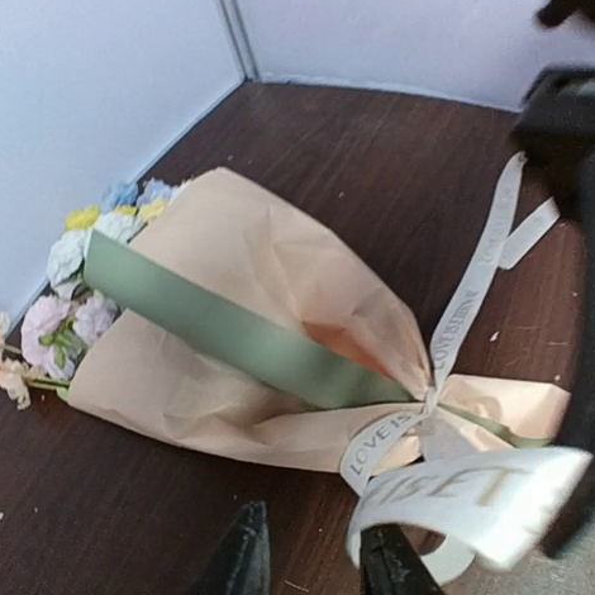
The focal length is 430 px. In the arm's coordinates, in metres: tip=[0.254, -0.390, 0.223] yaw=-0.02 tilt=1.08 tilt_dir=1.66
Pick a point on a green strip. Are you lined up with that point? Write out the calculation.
Green strip: at (218, 328)
Spot straight below the gripper: (373, 559)
Gap right in the picture ≈ -0.078 m
Gap up in the picture ≈ 0.125 m
Picture right, in the arm's axes = (cos(yaw), sin(yaw)) = (cos(-0.02), sin(-0.02)) = (1.000, -0.020)
Picture up, in the arm's axes = (-sin(yaw), cos(yaw)) = (0.020, 1.000)
Move = gap right · picture right + gap up · picture up = -0.078 · (1.000, -0.020) + 0.125 · (0.020, 1.000) = (-0.075, 0.127) m
Target = tip + move = (0.254, -0.390) + (-0.075, 0.127) = (0.179, -0.263) m
Distance to move = √((-0.075)² + 0.127²) = 0.147 m
Lined up (within 0.02 m)? 0.147 ≥ 0.02, so no
